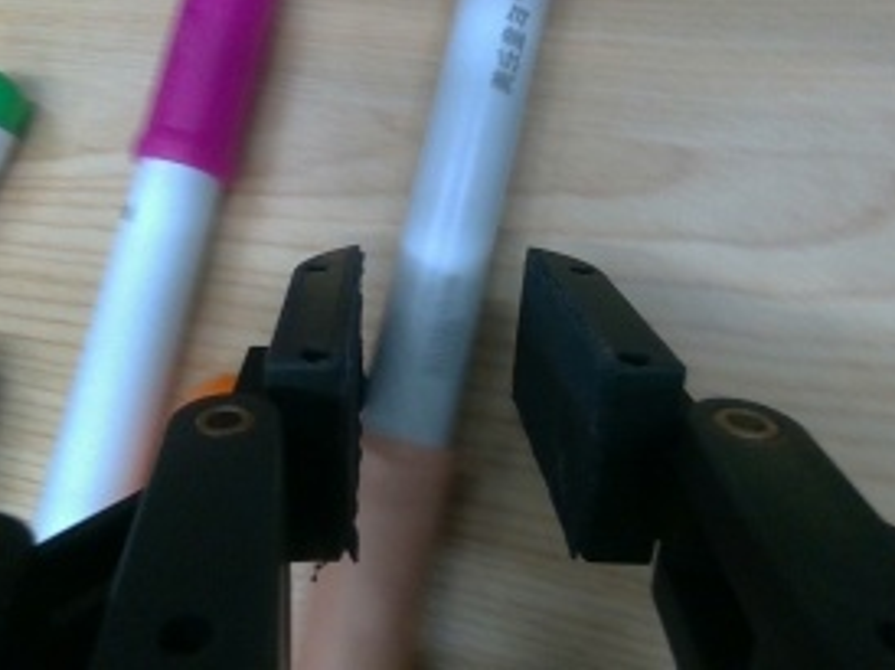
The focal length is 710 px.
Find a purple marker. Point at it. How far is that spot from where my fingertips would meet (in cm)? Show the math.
Where the fingertips would meet: pixel (427, 318), depth: about 11.2 cm
Purple marker: pixel (191, 138), depth: about 11.7 cm
Ahead = object depth - fingertip depth = 11.7 - 11.2 = 0.5 cm
Right of the fingertips: about -3.8 cm
Down from the fingertips: about -2.9 cm
Total distance = sqrt(ahead^2 + right^2 + down^2) = sqrt(0.5^2 + (-3.8)^2 + (-2.9)^2) = 4.8 cm
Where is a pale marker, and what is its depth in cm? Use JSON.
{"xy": [364, 596], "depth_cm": 10.3}
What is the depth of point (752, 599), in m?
0.05
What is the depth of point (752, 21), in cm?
12.1
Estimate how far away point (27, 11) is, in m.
0.15
